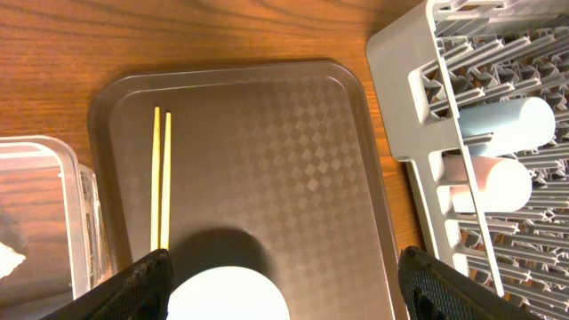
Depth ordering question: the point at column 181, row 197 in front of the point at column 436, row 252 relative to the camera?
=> Yep.
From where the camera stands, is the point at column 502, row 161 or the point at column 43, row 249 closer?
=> The point at column 43, row 249.
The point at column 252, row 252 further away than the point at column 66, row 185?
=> Yep.
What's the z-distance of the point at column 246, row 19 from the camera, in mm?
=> About 335 millimeters.
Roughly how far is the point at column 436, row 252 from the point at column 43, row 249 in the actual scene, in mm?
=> About 409 millimeters.
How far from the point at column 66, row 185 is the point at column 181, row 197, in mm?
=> About 117 millimeters.
